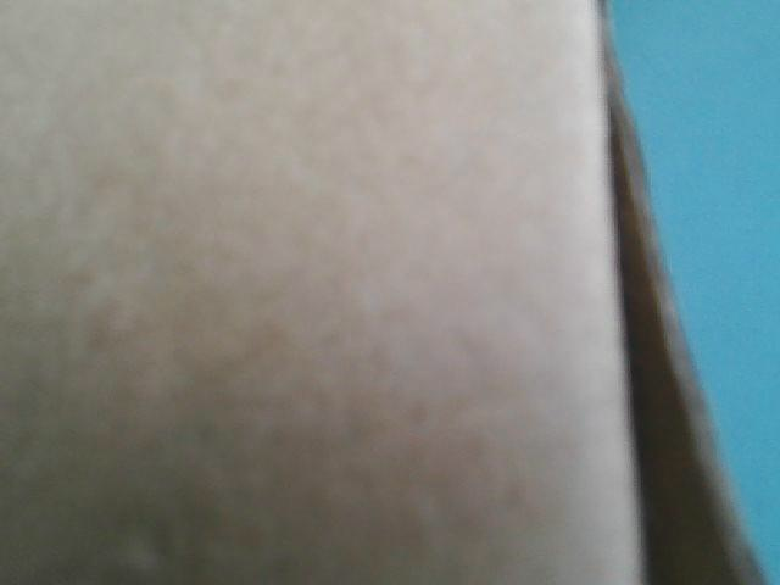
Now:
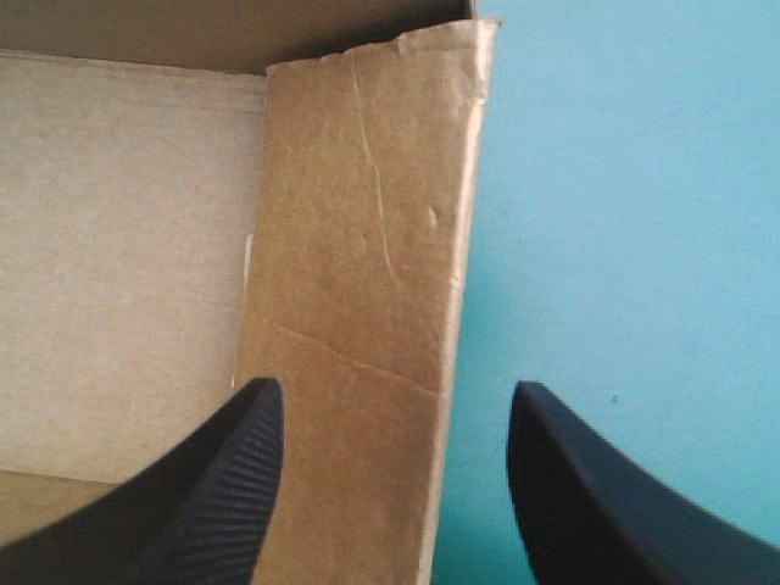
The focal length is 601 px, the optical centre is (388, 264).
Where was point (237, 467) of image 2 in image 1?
on the gripper
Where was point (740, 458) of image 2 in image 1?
out of view
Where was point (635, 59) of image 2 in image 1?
out of view
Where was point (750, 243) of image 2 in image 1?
out of view
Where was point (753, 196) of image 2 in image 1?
out of view
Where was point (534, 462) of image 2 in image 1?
on the gripper
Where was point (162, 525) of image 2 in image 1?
on the gripper
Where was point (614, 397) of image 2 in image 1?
out of view
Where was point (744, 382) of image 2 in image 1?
out of view
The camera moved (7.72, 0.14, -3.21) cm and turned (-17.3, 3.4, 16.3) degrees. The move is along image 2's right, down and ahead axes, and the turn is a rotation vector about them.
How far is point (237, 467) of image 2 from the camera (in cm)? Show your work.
In image 1: it moves with the camera, so can't triangulate
Depth ≈ 9.2 cm
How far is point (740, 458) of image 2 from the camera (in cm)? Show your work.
In image 1: out of view, so can't triangulate
Depth ≈ 24.8 cm
